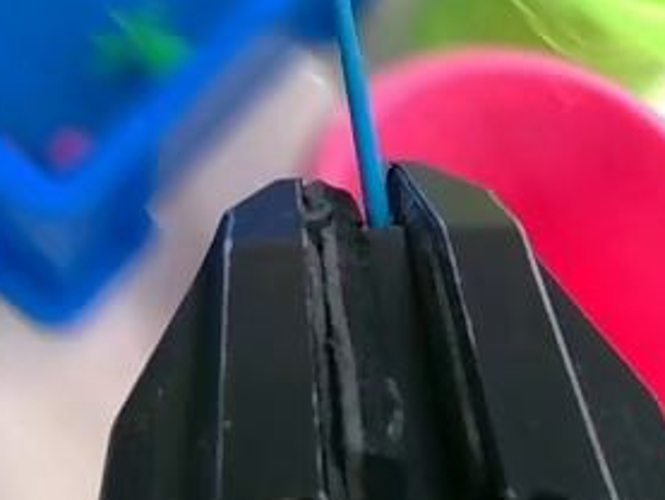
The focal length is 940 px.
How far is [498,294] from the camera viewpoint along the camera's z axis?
0.223 feet

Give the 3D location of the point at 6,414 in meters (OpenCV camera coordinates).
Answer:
(-0.090, 0.045, 0.263)

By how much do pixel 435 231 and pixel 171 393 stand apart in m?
0.024

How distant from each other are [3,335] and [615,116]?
18.0 centimetres

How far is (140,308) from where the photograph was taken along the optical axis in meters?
0.282

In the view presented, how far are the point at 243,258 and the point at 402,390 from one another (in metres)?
0.015

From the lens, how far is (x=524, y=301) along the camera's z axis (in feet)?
0.222

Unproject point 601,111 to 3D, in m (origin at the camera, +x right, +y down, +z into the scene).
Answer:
(0.069, -0.035, 0.239)

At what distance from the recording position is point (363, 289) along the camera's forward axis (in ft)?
0.244

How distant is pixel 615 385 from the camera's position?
6.5 centimetres

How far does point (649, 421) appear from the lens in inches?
2.50

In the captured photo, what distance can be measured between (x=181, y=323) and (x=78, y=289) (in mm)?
213

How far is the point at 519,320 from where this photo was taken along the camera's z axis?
0.066 metres

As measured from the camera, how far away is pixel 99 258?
27.4 centimetres

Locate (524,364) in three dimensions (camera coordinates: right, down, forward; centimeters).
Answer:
(1.3, 0.7, 6.4)

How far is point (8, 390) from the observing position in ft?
0.874
